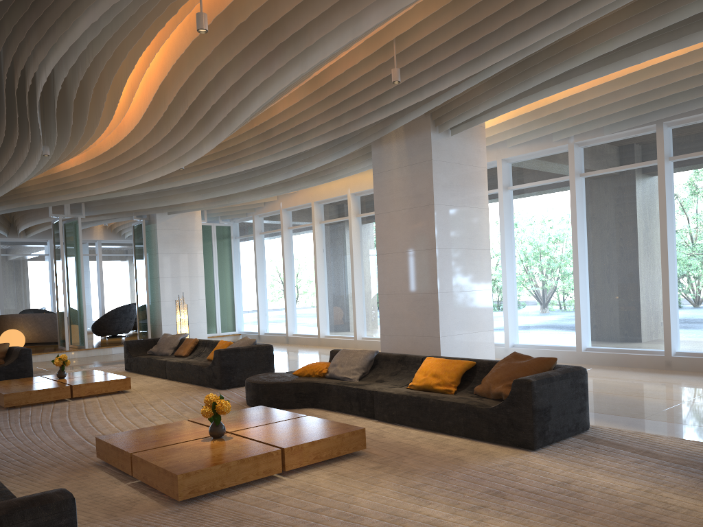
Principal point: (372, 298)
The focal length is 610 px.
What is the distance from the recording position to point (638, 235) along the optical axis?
912 centimetres

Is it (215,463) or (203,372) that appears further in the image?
(203,372)

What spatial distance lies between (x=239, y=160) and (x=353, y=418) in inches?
233

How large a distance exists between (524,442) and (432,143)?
16.5 ft

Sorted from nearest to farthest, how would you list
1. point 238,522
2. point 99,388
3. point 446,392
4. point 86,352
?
point 238,522
point 446,392
point 99,388
point 86,352

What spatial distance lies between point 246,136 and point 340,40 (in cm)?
476

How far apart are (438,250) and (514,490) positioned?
503cm

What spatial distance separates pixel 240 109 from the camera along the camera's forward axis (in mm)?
7619

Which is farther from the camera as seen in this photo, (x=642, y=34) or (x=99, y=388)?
(x=99, y=388)

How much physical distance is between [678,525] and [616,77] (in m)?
6.30

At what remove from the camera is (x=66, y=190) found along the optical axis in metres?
12.6

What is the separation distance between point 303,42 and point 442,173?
3.55 metres

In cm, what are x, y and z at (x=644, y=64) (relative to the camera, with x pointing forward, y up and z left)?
(750, 289, -335)

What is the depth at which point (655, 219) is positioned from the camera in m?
8.91

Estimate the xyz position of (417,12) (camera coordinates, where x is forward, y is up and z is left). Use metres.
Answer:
(5.91, 2.78, -0.43)

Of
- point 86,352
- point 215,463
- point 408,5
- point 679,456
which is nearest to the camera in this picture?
point 215,463

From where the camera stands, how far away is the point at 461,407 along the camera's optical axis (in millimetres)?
5318

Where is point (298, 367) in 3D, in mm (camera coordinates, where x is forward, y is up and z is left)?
(10891, -1232, 1317)

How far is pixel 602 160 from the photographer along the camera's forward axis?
9475 millimetres

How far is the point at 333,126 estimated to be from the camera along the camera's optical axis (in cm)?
841

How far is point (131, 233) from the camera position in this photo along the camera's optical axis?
2038 cm

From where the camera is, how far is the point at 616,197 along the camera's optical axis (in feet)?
30.7

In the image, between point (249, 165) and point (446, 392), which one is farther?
point (249, 165)
